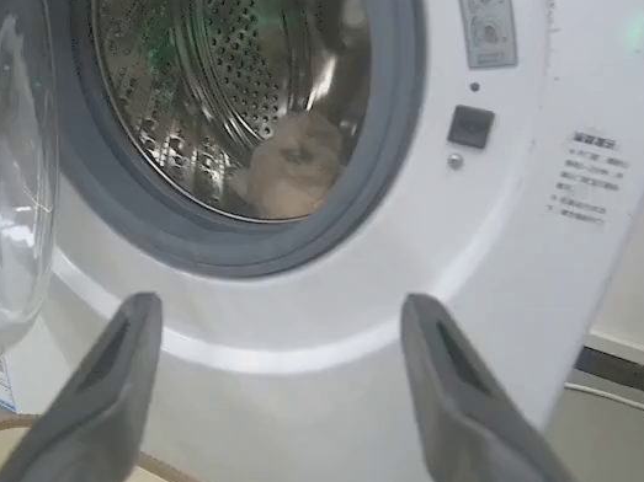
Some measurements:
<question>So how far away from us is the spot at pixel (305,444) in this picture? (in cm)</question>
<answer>It's about 49.9cm away.</answer>
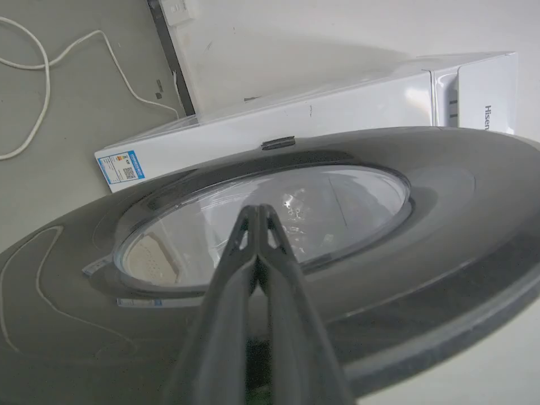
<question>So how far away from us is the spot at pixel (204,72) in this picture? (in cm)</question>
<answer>It's about 102.5cm away.</answer>
